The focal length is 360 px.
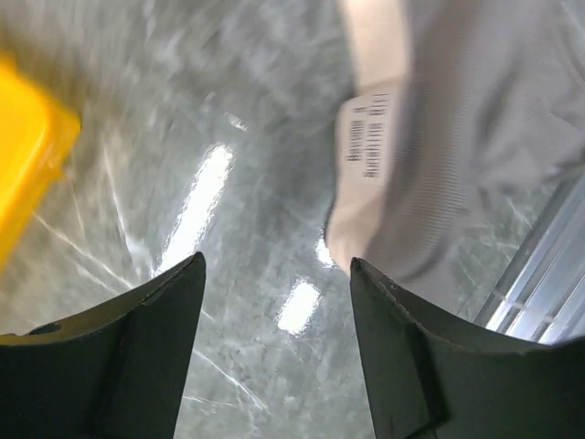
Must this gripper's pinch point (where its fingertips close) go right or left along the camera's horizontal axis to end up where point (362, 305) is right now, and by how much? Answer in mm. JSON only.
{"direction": "right", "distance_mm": 31}

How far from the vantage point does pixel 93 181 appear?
250mm

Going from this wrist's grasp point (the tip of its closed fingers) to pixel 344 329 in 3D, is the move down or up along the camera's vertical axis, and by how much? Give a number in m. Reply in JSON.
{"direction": "down", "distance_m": 0.067}

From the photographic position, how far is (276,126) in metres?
0.246

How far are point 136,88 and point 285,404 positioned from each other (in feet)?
0.870

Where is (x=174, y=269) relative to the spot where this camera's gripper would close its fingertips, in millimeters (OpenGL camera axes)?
(-35, 1, 24)

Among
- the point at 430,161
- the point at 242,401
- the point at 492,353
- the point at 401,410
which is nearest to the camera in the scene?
the point at 492,353

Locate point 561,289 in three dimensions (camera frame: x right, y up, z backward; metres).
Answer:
(0.212, -0.053, -0.278)

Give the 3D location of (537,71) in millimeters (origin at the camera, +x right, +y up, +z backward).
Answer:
(170, 103, -243)

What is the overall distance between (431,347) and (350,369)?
9.60 inches

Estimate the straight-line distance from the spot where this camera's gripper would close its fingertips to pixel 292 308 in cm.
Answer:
13.5

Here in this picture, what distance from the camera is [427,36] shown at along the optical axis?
0.222 meters

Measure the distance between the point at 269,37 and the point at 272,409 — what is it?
0.282 m

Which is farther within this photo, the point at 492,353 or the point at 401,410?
the point at 401,410

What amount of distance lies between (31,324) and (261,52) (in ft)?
0.868

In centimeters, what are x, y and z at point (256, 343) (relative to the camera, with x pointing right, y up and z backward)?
(-2.7, -9.5, -28.0)

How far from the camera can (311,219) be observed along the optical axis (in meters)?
0.261

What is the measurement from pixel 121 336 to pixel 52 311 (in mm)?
244

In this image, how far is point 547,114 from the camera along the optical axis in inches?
9.83

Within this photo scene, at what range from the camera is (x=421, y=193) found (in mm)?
191

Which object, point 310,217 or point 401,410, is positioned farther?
point 310,217

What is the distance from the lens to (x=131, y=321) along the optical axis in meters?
0.083

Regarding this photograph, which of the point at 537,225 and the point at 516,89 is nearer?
the point at 516,89

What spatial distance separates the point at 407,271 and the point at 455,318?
106mm

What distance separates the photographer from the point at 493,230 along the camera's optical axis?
0.266 metres

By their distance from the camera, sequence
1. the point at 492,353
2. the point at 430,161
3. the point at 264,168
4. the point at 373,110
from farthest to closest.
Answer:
the point at 264,168 → the point at 373,110 → the point at 430,161 → the point at 492,353

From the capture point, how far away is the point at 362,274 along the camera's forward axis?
12.5 cm
